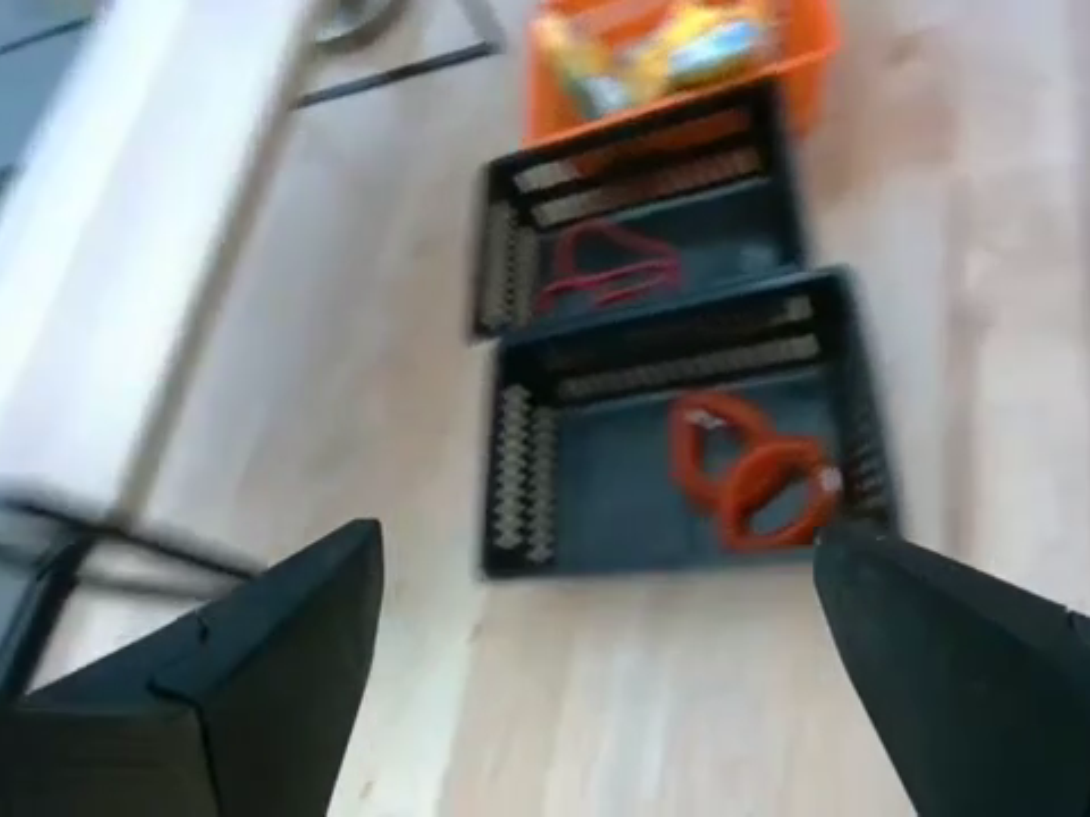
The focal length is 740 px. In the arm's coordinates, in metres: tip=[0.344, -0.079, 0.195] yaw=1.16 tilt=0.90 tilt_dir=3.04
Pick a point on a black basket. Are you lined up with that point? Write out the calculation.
Black basket: pixel (591, 511)
Going straight down, the gripper lands at: (753, 706)
Gap right in the picture ≈ -0.061 m
Gap up in the picture ≈ 0.087 m
Picture right, in the arm's axes = (cos(yaw), sin(yaw)) = (cos(1.16), sin(1.16)) = (0.399, 0.917)
Picture up, in the arm's axes = (-sin(yaw), cos(yaw)) = (-0.917, 0.399)
Move = gap right * picture right + gap up * picture up = -0.061 * (0.399, 0.917) + 0.087 * (-0.917, 0.399) = (-0.104, -0.021) m
Target = tip + move = (0.344, -0.079) + (-0.104, -0.021) = (0.240, -0.100) m
Length of the move = sqrt((-0.104)^2 + (-0.021)^2) = 0.106 m
Lined up (within 0.02 m)? 0.106 >= 0.02, so no
